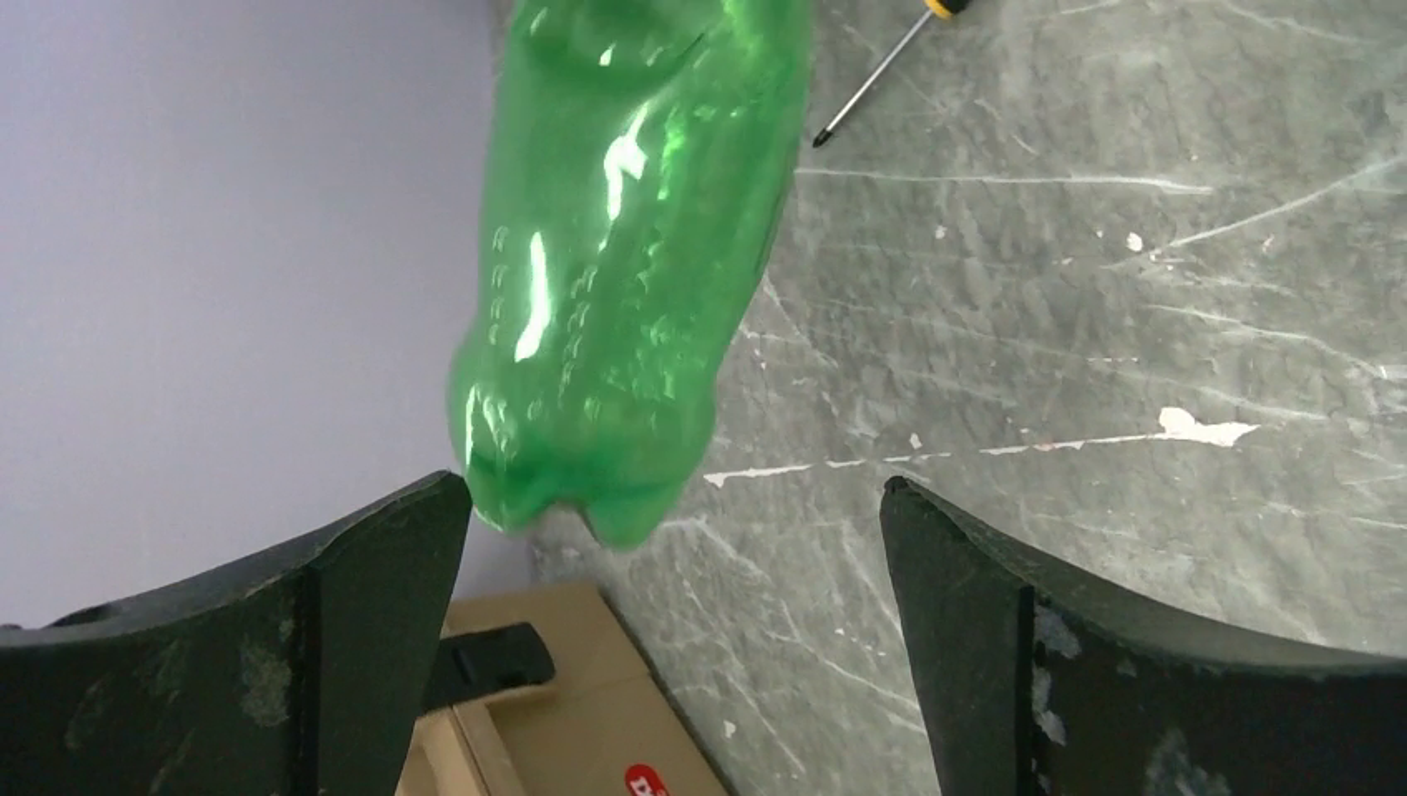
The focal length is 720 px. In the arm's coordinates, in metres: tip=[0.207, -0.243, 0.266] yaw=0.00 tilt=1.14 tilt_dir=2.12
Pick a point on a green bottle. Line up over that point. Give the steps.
Green bottle: at (652, 87)
Where the gripper would land: (1118, 448)
Gap right in the image ~ 0.012 m, ignoring height (the point only appears left of the landing spot because of the viewpoint)
Gap up in the image ~ 0.075 m
Image right, in the arm's axes = (cos(yaw), sin(yaw)) = (cos(0.00), sin(0.00)) = (1.000, 0.000)
Image up, in the arm's axes = (-sin(yaw), cos(yaw)) = (0.000, 1.000)
Move = gap right * image right + gap up * image up = 0.012 * (1.000, 0.000) + 0.075 * (0.000, 1.000) = (0.012, 0.075) m
New position = tip + move = (0.207, -0.243) + (0.012, 0.075) = (0.219, -0.168) m
Length of the move = sqrt(0.012**2 + 0.075**2) = 0.076 m
Lined up already (within 0.02 m)? 0.076 >= 0.02, so no
